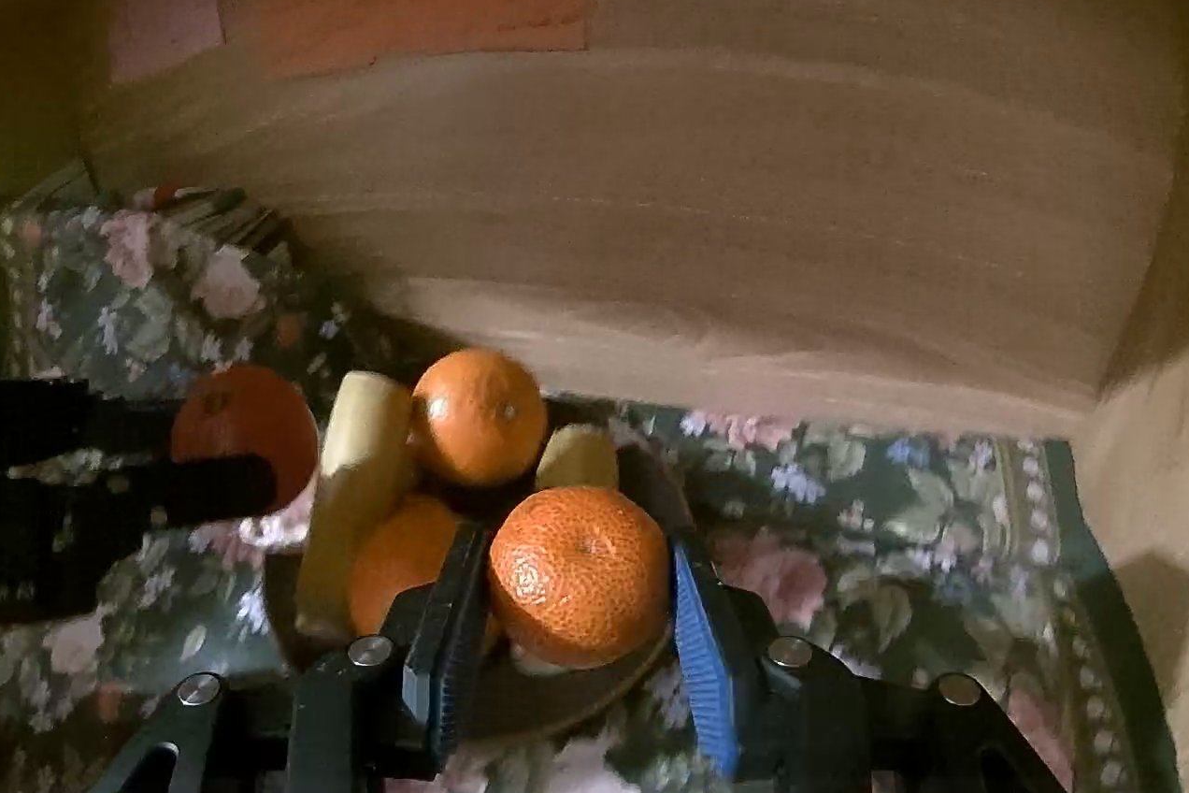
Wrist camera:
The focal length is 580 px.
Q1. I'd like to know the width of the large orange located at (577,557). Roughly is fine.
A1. 3 centimeters

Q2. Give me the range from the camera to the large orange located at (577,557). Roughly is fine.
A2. 10 centimeters

